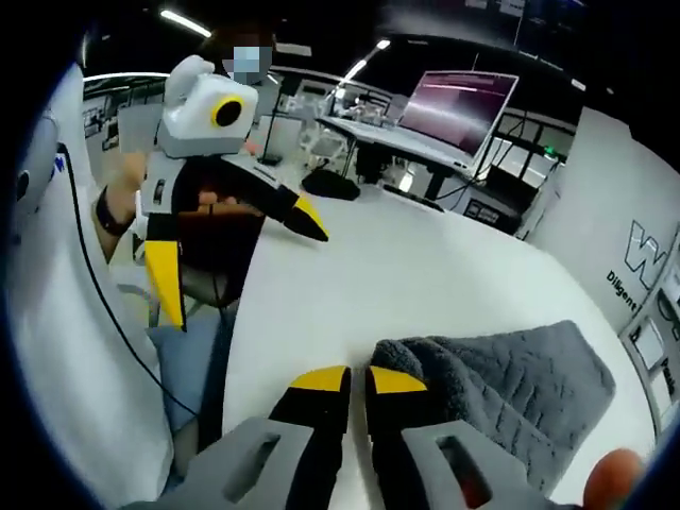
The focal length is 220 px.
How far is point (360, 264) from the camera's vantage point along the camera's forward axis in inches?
9.16

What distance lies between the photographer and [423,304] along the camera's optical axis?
0.21 m

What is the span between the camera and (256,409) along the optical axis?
94 mm

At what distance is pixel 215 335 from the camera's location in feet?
1.10

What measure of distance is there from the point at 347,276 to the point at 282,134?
142.66 inches

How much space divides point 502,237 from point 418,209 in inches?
13.05

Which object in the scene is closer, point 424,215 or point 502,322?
point 502,322

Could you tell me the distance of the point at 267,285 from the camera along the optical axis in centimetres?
17.0

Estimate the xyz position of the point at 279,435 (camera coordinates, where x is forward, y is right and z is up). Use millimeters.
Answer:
(52, -22, -52)

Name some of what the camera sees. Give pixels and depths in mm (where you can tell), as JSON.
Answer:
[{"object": "towel", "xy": [510, 372]}, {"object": "table", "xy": [372, 266], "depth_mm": 236}, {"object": "lit monitor", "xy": [457, 101], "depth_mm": 372}, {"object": "person", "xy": [117, 202]}]

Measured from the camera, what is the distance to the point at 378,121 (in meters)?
3.66

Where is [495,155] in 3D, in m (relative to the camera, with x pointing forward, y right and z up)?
(3.227, 2.705, 2.038)

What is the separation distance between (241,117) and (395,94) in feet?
17.65

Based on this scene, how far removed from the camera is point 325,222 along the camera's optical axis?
0.934 feet

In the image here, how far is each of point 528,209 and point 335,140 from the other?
7.811ft

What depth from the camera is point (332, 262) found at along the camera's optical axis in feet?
0.72

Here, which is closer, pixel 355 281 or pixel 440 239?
pixel 355 281

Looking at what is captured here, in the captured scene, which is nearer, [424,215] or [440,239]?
[440,239]
